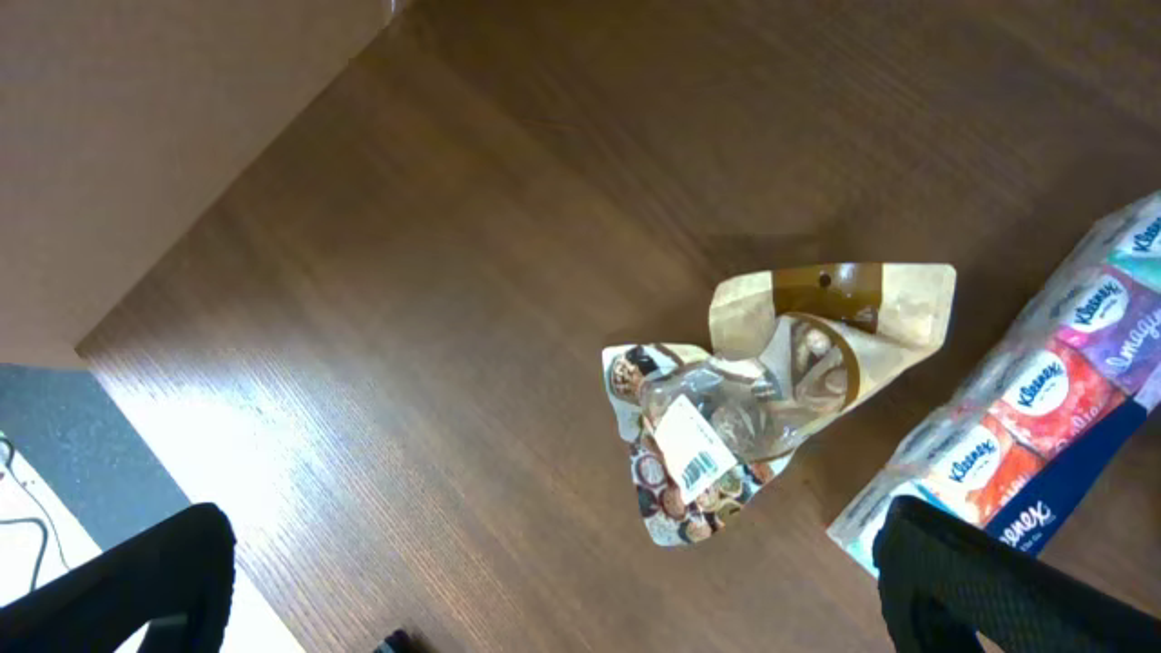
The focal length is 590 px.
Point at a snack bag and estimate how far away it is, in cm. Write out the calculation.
Position in the image: (824, 327)
Endpoints: (631, 457), (952, 276)
Size in the image = sqrt((952 - 631)**2 + (457 - 276)**2) = 369 px
Actual size ~ 20.4 cm
Distance from the camera = focal length * actual size / size in the image = 590 * 20.4 / 369 = 32.6 cm
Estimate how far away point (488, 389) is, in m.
0.421
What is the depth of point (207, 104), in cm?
42.3
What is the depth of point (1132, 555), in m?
0.345
